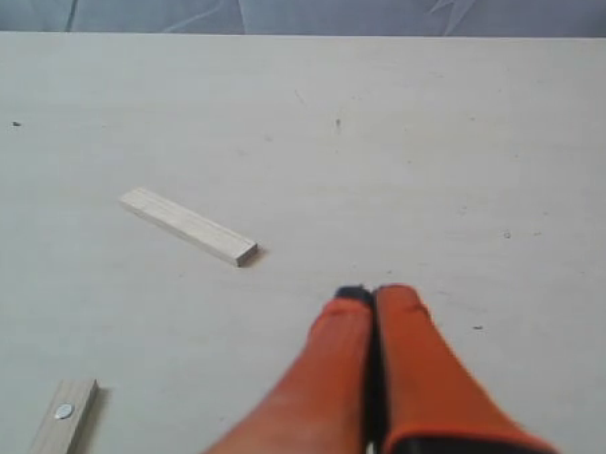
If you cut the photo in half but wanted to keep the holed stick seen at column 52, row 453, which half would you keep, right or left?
left
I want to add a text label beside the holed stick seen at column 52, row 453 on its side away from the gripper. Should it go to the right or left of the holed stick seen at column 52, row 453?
left
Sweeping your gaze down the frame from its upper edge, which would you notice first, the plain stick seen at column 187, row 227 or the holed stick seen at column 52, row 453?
the plain stick
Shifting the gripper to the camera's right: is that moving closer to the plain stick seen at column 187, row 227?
no
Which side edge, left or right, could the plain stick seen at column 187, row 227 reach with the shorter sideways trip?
left
